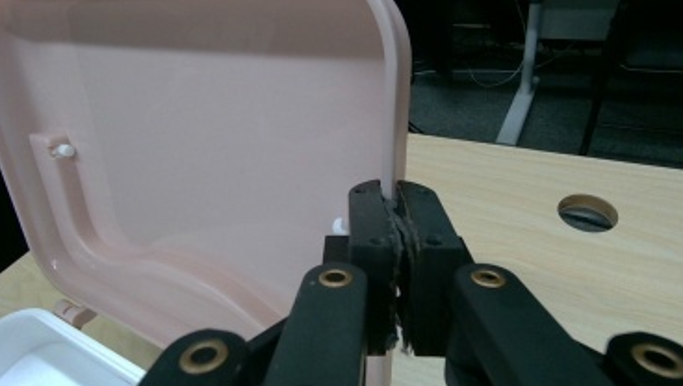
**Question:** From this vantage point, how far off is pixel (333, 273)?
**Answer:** about 7.1cm

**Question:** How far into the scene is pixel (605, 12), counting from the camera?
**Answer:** about 126.7cm

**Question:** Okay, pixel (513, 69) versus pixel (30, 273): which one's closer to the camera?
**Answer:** pixel (30, 273)

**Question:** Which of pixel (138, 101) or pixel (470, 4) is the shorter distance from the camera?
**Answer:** pixel (138, 101)

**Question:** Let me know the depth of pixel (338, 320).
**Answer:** about 6.0cm

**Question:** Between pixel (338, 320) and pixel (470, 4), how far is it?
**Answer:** about 217.4cm

